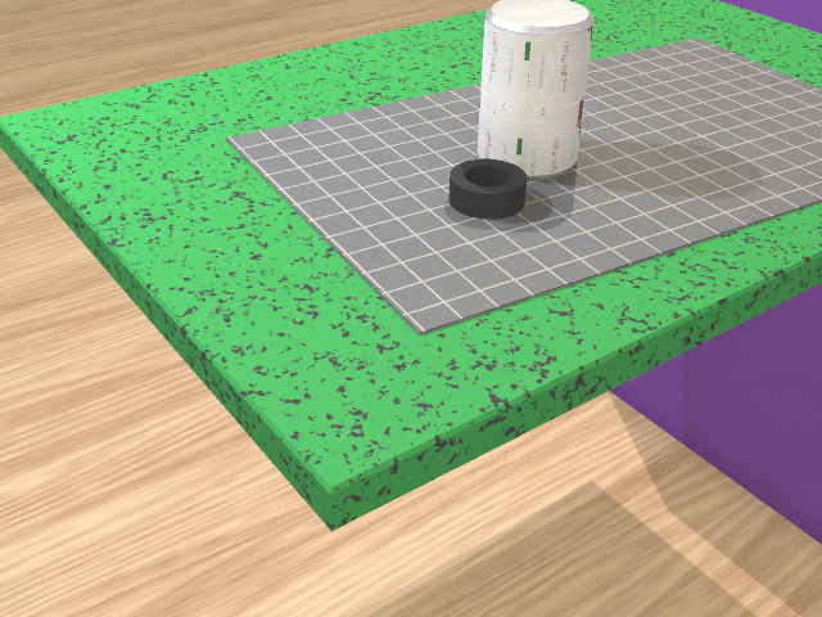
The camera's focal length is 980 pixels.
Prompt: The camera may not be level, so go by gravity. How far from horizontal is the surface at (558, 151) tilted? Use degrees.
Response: 90

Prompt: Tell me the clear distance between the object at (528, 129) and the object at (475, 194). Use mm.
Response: 13

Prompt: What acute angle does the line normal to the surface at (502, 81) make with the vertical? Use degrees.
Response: 90

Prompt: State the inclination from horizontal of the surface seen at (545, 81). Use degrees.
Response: 90

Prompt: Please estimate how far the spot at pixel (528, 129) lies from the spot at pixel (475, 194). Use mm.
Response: 71

